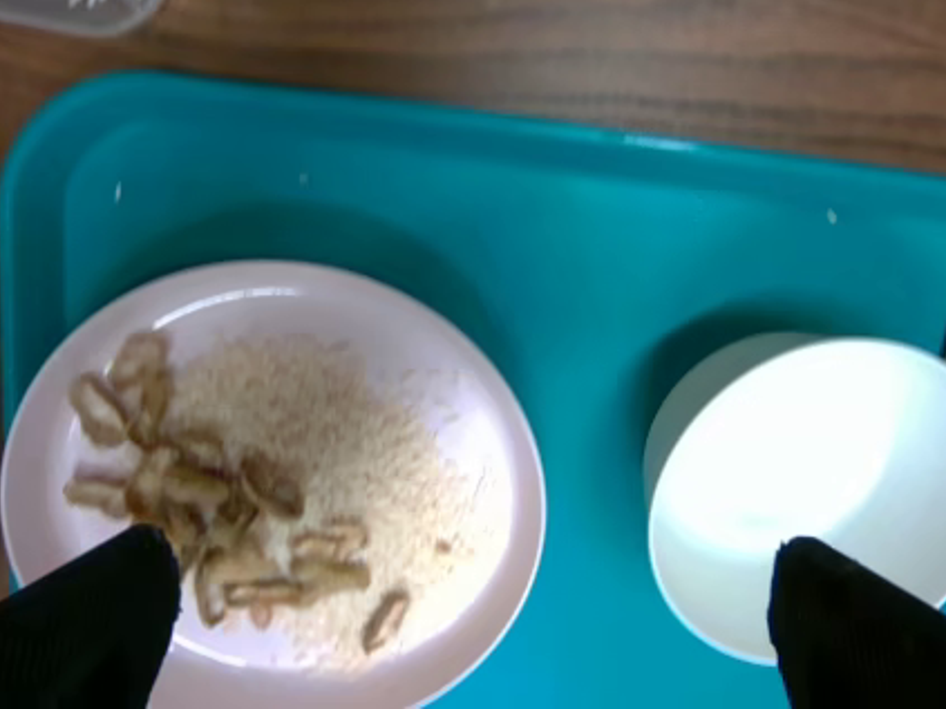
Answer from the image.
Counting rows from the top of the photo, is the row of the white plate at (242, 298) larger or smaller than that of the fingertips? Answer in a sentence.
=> The row number is smaller for the white plate at (242, 298).
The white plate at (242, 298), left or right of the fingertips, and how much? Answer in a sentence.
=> To line the gripper up with the white plate at (242, 298), it needs to move 0.079 metres left.
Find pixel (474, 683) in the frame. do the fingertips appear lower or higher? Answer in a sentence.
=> The fingertips are higher in the frame.
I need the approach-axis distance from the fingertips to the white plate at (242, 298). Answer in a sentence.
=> In the gripper's forward direction, the gap from the tips to the white plate at (242, 298) measures 0.153 metres.
